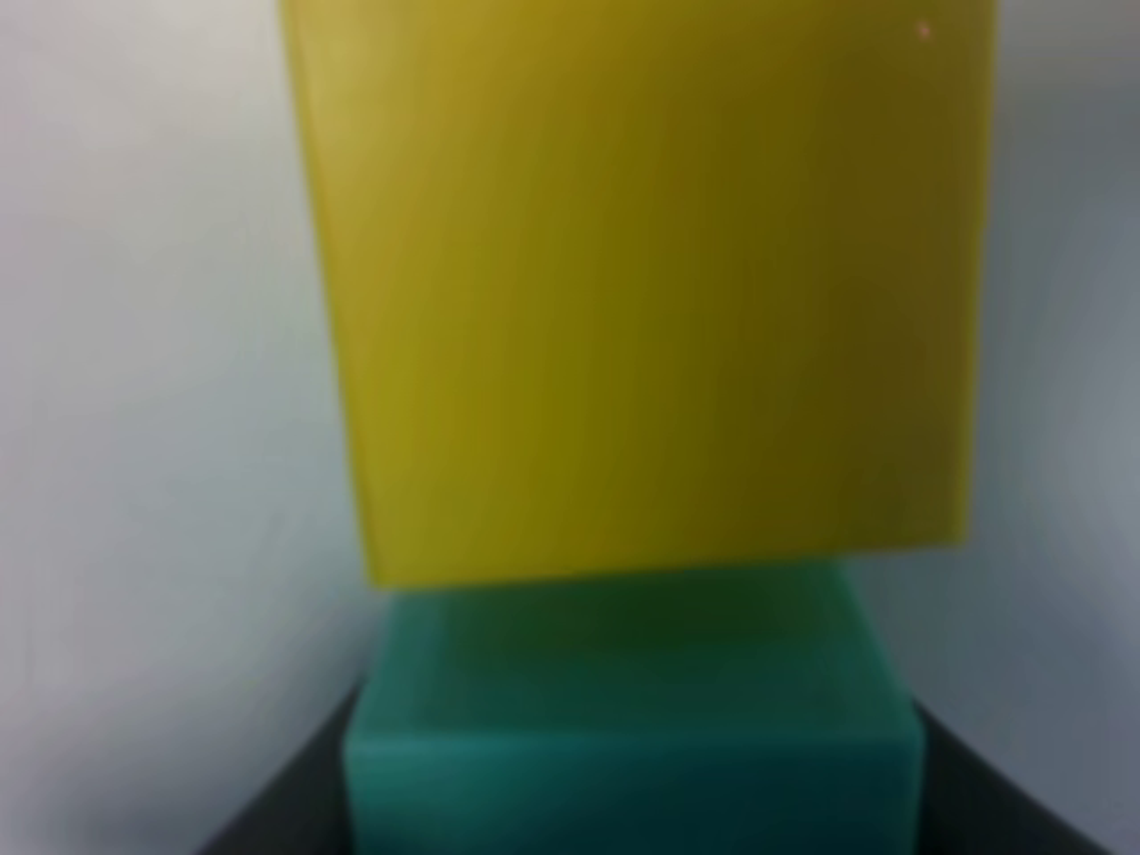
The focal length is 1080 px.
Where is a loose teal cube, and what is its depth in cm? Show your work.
Location: (633, 731)
Endpoints: (355, 708), (912, 708)
Size in the image = 912 - 355 = 557 px
Physical size ≈ 4.4 cm
Depth = focal length × physical size / size in the image = 1080 × 4.4 / 557 = 8.5 cm
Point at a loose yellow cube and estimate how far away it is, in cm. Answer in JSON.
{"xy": [642, 287], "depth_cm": 7.9}
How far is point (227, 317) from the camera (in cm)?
10.7
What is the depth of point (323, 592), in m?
0.117
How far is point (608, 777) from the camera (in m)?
0.085
